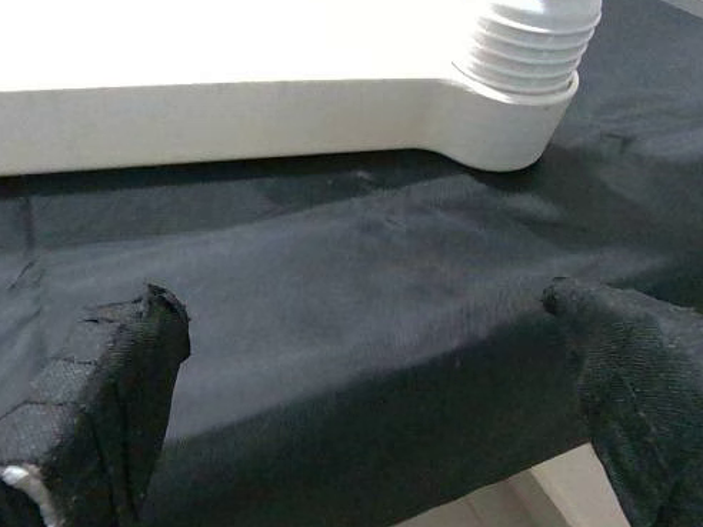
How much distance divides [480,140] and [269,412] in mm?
143

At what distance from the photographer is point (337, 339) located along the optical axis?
184 millimetres

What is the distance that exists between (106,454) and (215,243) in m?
0.139

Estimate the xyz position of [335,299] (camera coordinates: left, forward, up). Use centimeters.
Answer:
(0.6, 19.6, -1.2)

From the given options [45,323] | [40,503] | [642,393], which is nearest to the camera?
[40,503]

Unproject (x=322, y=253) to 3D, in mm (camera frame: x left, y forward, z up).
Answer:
(11, 211, 4)

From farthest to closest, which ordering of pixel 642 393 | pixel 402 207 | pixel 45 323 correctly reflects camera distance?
pixel 402 207, pixel 45 323, pixel 642 393

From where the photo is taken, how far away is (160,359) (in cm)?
8.6

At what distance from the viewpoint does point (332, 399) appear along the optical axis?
6.87 inches

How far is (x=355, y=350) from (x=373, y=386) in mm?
12

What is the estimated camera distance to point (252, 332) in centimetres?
18.2

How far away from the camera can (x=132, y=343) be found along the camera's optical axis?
7.6 cm

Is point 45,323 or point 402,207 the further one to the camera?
point 402,207

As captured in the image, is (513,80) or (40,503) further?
(513,80)

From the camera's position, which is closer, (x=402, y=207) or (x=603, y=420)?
(x=603, y=420)

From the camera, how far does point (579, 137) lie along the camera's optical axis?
282 mm

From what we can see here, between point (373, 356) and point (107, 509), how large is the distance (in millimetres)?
118

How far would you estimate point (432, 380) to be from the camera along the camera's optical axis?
0.623ft

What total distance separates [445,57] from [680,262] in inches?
4.97

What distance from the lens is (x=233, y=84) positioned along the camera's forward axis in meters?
0.215

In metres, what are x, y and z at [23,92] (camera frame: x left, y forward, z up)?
(0.113, 0.193, 0.059)

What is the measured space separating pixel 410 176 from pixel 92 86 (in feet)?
0.422

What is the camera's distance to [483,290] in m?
0.208
